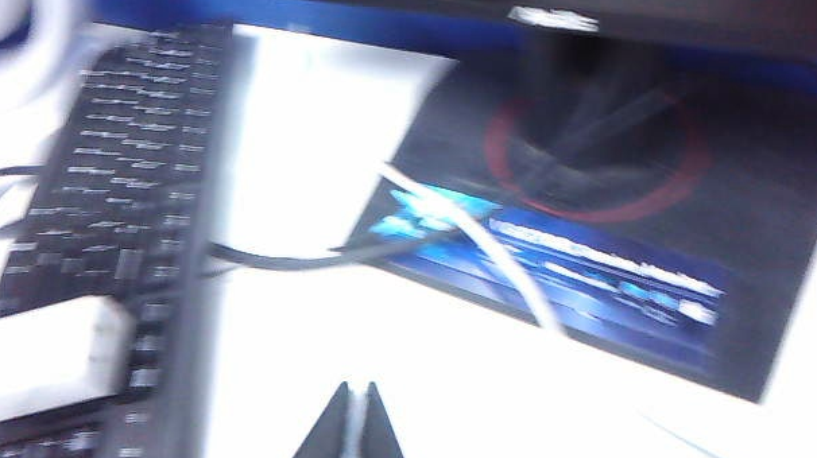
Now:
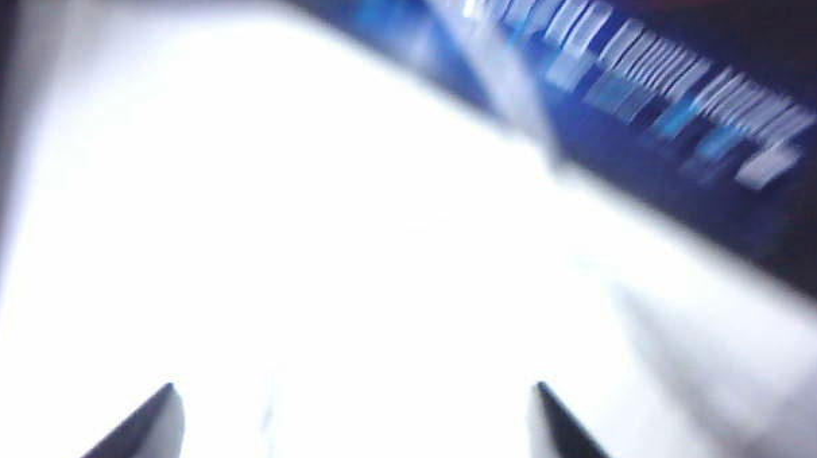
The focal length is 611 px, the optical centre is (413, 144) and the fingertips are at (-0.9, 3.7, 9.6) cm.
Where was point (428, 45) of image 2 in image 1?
[467, 277]
